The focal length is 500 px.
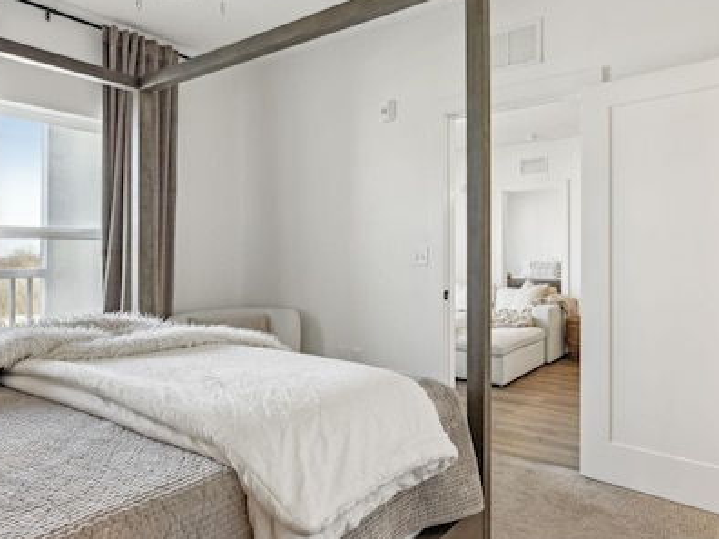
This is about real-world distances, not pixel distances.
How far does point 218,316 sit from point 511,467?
2108 mm

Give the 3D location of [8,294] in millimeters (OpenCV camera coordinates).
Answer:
(-1947, 142, 3192)

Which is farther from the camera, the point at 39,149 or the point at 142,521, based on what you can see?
the point at 39,149

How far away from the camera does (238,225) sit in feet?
13.6

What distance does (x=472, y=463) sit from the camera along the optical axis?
1357 mm

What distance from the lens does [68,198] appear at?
3.42 metres

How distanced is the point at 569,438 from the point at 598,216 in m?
1.42

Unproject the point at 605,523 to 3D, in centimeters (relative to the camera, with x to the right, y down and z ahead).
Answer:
(102, 105, 194)

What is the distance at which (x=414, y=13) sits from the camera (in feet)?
10.0

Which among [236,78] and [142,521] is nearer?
[142,521]

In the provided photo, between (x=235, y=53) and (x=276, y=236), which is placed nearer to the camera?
(x=235, y=53)

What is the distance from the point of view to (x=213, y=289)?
13.1 ft

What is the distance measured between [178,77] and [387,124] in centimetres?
131

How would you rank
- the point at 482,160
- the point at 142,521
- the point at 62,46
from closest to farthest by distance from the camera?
the point at 142,521, the point at 482,160, the point at 62,46

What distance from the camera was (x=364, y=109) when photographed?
11.1 ft

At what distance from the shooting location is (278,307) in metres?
3.89

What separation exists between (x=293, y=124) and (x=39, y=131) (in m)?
1.51

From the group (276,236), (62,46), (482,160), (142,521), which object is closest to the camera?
(142,521)

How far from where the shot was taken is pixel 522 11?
2623 millimetres

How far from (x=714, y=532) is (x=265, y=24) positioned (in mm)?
3625

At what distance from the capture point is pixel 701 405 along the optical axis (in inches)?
77.8

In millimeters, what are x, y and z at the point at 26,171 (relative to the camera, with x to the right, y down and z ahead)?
(-1892, -573, 3246)

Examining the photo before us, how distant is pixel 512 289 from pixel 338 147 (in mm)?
3158
